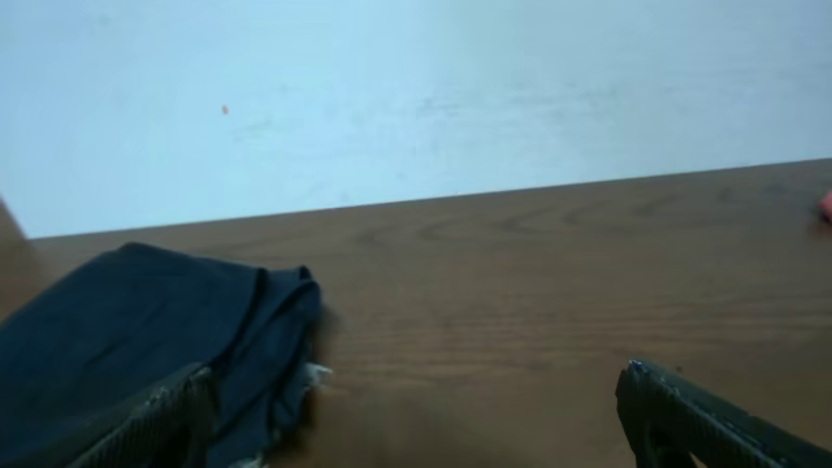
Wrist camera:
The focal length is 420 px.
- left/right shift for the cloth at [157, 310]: 8.4 in left
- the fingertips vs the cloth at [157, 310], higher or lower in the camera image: lower
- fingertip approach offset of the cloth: 8.3 in
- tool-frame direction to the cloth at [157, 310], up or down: down
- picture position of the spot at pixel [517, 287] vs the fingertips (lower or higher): higher
